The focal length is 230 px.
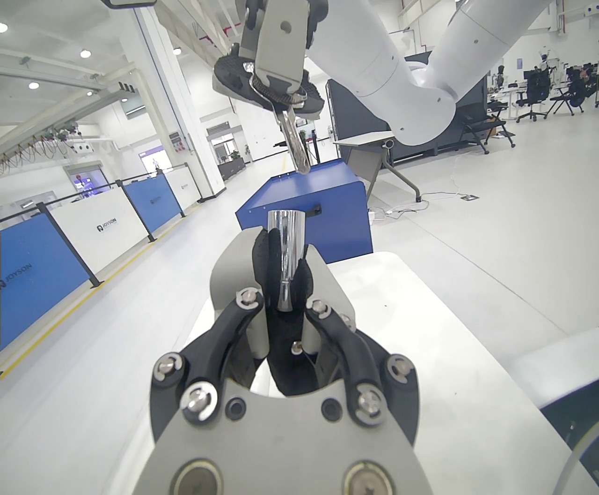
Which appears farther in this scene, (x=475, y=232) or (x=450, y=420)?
(x=475, y=232)

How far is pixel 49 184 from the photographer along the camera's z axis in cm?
430.4

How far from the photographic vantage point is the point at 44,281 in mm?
2338

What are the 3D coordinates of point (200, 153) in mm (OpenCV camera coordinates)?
(-2207, -2500, 5643)

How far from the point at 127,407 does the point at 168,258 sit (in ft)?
7.21

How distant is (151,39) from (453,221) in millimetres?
5879

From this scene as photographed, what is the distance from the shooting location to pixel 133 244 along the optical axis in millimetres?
3765

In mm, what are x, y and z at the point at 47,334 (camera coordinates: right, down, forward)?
(-2471, 858, 2122)

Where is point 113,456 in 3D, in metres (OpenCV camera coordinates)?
(-0.794, 0.937, 0.922)

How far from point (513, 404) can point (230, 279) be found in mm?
403

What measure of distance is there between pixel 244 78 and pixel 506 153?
4.57m

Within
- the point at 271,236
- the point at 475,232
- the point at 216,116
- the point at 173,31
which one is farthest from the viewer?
the point at 216,116

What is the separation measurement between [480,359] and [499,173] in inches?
129.20

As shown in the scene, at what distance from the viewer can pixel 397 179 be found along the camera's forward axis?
10.954 feet

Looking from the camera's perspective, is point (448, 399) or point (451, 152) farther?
point (451, 152)

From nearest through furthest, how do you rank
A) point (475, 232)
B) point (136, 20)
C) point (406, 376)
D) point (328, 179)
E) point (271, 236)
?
point (406, 376) → point (271, 236) → point (328, 179) → point (475, 232) → point (136, 20)

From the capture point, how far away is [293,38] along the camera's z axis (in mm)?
96

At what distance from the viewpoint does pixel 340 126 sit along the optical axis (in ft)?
12.12

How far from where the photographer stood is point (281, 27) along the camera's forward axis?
97 mm

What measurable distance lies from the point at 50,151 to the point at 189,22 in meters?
4.22

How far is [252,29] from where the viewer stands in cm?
10.9

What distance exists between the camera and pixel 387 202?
2681mm

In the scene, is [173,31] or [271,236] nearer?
[271,236]
